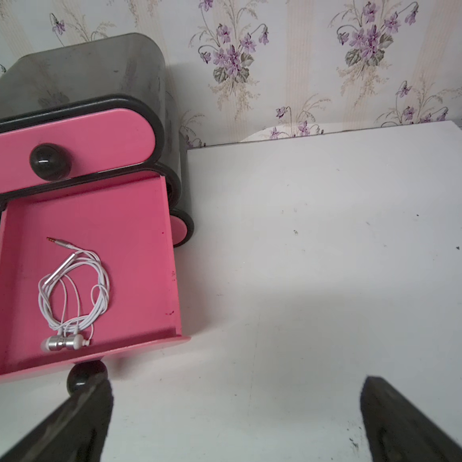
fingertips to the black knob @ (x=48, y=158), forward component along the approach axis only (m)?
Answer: about 0.167 meters
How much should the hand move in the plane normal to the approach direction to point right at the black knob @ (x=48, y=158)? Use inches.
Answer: 6.1 inches left and 1.7 inches up
